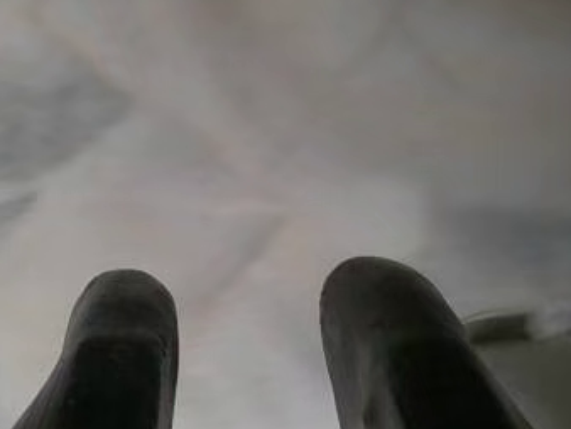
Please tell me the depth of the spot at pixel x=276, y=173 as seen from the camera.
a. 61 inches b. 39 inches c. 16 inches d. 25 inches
d
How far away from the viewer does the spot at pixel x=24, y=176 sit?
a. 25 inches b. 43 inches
a
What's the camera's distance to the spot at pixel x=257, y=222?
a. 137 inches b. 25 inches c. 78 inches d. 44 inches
b
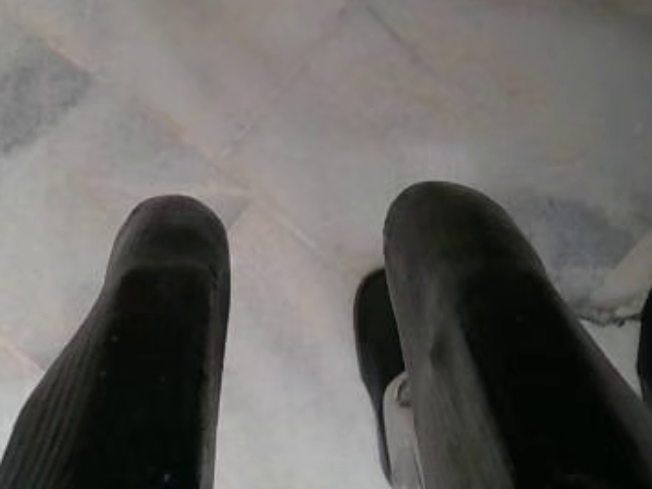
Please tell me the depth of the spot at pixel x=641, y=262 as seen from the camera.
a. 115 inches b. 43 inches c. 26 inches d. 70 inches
c
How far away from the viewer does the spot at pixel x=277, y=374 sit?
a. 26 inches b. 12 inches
a
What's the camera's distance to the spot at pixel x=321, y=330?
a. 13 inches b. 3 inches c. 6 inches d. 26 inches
d
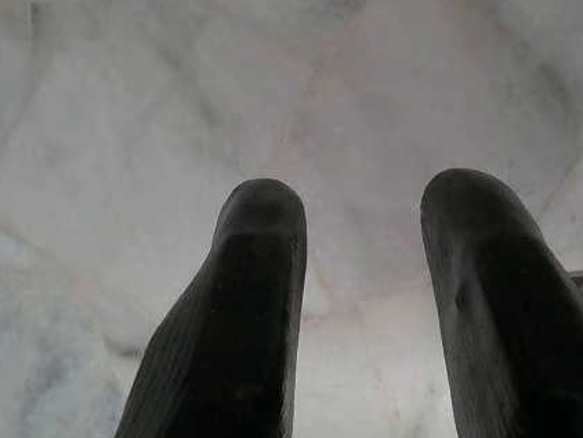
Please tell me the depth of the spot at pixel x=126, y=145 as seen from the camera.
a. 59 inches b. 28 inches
b
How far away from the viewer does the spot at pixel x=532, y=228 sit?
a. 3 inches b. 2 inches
a
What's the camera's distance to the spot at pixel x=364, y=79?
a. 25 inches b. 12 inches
a
